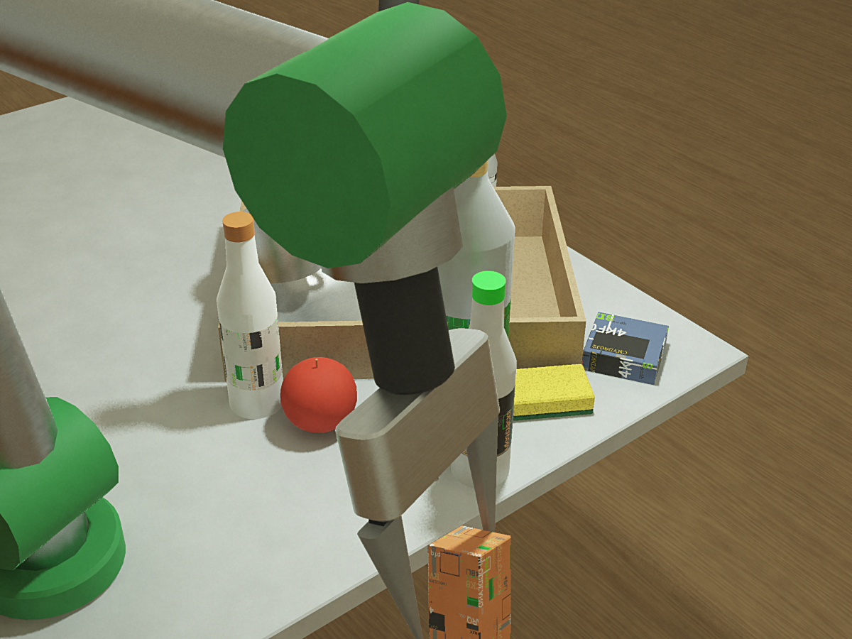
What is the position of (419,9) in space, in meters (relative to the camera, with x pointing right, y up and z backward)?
(-0.004, 0.166, -0.608)

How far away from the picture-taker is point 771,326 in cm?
251.6

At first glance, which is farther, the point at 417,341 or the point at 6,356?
the point at 6,356

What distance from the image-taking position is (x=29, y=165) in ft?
5.50

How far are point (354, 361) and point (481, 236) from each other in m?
0.27

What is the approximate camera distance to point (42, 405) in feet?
3.13

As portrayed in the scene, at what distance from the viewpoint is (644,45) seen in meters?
3.80

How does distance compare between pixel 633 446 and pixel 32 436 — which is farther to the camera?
pixel 633 446

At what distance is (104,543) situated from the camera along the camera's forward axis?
102.6 centimetres

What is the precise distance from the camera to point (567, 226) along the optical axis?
285.3cm

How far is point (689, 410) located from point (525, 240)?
91.6 centimetres

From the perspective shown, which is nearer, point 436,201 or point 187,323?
point 436,201

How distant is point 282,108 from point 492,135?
124 millimetres

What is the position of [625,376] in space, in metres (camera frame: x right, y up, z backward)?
(0.225, -0.064, -1.274)

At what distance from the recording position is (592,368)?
1283mm

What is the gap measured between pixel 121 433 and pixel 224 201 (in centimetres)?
48.9

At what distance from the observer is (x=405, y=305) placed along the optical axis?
2.028 ft
